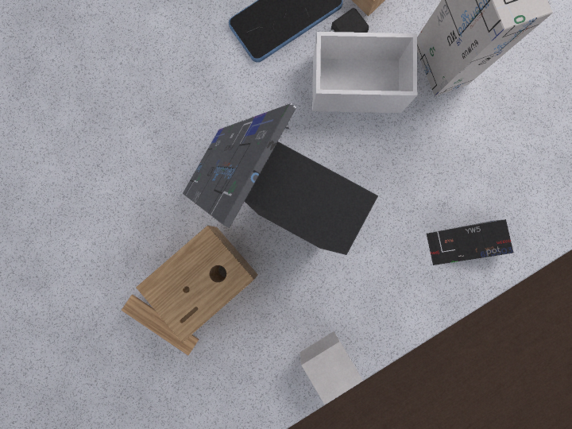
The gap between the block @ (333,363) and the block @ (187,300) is 10.6 cm.
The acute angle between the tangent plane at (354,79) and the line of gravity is 90°.
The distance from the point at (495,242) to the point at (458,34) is 24.2 cm.
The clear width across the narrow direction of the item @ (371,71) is 6.3 cm.
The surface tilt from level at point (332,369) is 0°.
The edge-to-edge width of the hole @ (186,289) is 0.8 cm.
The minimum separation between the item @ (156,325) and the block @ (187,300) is 0.7 cm.
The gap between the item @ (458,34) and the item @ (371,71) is 2.2 cm.
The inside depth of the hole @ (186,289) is 0.7 cm.
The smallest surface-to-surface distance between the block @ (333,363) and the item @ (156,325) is 12.6 cm.
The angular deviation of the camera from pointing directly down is 4°.
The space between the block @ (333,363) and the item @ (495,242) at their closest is 15.0 cm.
